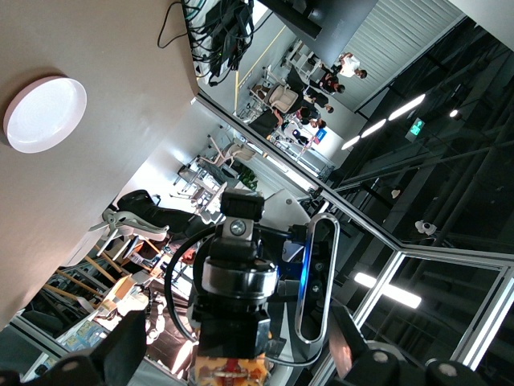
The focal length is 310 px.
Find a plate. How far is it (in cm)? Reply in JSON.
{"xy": [43, 114], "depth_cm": 60.5}
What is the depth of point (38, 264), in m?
1.02
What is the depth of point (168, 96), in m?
1.10
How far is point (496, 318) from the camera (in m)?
0.85
